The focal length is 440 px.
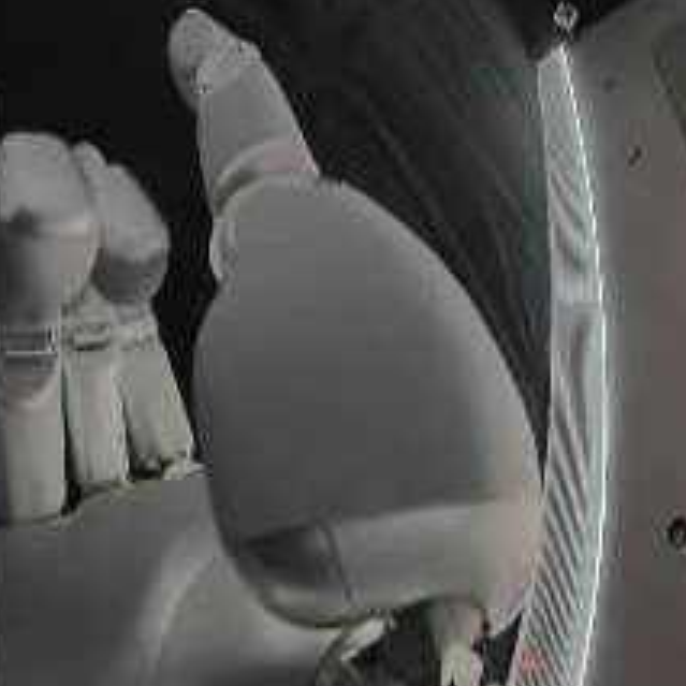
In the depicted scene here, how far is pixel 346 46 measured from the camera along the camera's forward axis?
1.000 m

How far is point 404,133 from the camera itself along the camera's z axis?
1.133m

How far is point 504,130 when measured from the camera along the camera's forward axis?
6.068 feet

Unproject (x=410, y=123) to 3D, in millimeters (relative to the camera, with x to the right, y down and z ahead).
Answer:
(209, -478, 1174)

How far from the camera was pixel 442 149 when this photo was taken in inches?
51.37

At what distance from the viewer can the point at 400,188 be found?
1.070m

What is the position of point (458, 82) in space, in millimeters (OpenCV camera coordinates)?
(481, -755, 1539)

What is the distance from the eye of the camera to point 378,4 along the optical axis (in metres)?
1.180

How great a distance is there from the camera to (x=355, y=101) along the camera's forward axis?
38.80 inches

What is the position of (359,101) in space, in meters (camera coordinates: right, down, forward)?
(0.057, -0.459, 0.996)

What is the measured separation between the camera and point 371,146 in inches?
39.51

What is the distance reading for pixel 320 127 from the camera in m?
0.870
